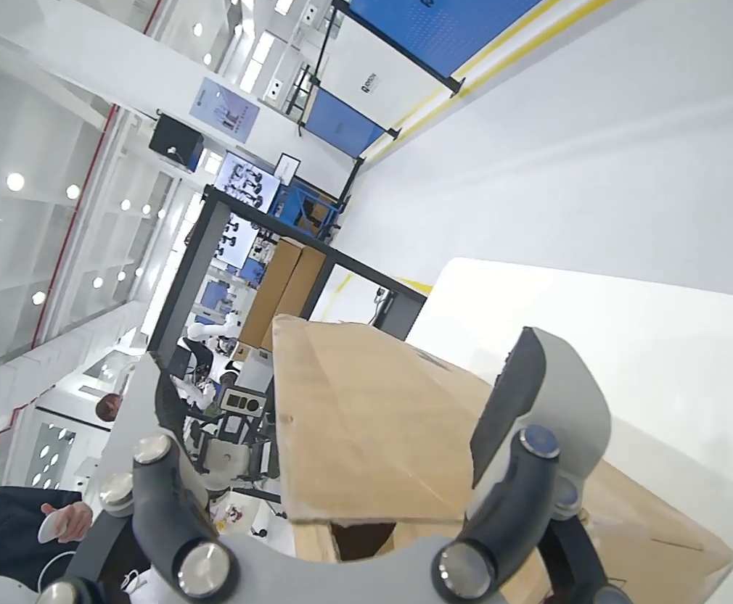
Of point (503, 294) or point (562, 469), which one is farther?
point (503, 294)

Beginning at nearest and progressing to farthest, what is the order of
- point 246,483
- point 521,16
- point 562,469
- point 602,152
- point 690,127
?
point 562,469 → point 246,483 → point 690,127 → point 602,152 → point 521,16

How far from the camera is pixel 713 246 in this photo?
2.523ft

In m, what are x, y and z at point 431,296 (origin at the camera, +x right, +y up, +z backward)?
(0.122, 0.002, -0.676)

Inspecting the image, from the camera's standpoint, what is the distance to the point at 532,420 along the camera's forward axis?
0.076 metres

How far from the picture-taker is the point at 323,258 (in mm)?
916

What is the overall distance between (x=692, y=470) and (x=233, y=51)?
6303mm

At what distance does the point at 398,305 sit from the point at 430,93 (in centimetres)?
249.7

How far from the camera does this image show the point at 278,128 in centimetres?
391.7

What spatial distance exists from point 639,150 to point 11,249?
18.524 feet

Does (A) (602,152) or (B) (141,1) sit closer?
(A) (602,152)

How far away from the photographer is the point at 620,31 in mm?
1367

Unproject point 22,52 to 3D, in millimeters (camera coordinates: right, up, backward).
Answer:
(-3367, 2462, -3103)

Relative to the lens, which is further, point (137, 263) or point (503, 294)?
point (137, 263)

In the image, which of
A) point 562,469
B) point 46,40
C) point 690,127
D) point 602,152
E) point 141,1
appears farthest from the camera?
point 141,1

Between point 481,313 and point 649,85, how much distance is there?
4.005ft

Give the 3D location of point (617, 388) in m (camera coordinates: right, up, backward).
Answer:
(0.217, -0.077, -0.301)

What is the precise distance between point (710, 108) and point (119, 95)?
4.628m

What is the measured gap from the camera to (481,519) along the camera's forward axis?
63 millimetres

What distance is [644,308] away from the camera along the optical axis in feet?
1.014

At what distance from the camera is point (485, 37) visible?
7.084ft

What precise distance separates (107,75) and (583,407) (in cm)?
489.4

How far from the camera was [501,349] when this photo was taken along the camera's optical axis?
453mm
